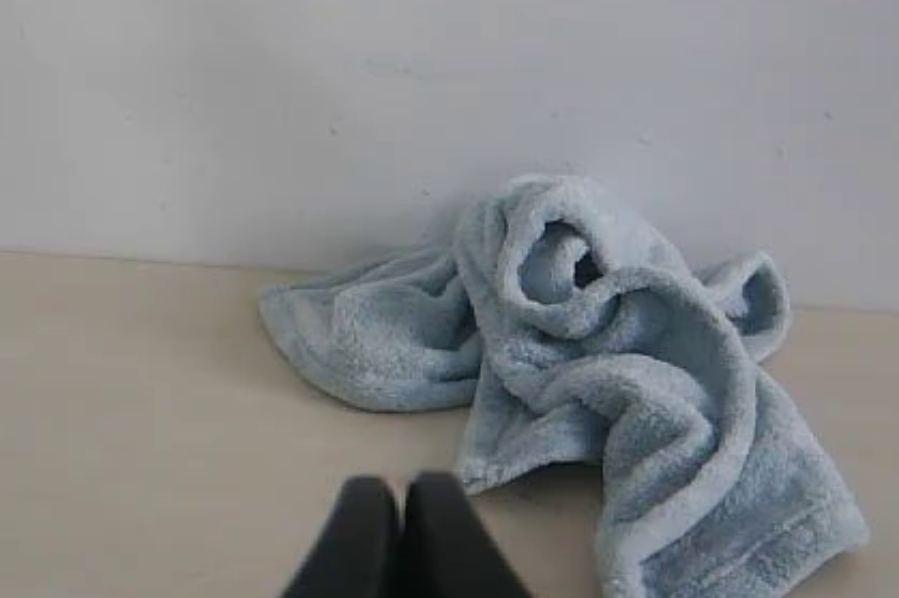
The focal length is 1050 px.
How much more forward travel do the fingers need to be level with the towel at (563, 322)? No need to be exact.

Around 38 centimeters

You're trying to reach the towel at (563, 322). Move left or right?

Right

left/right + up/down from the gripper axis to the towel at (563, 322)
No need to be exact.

Right by 8 centimeters / down by 14 centimeters

